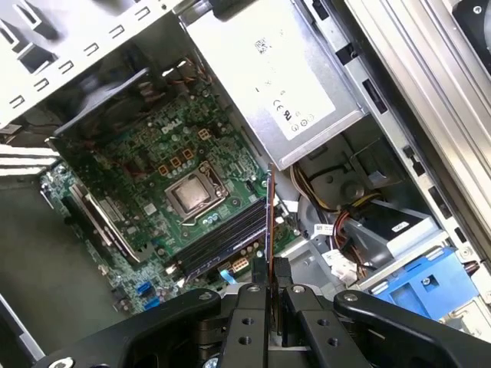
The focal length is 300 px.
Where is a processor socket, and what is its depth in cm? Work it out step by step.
Pixel: (200, 191)
Edge pixels: (173, 207), (218, 177)
Size in the image = √((218 − 173)² + (207 − 177)²) = 54 px
Physical size ≈ 6.7 cm
Distance from the camera = focal length × physical size / size in the image = 300 × 6.7 / 54 = 37.2 cm
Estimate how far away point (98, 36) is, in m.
0.211
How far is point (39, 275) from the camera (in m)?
0.307
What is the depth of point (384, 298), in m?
0.224
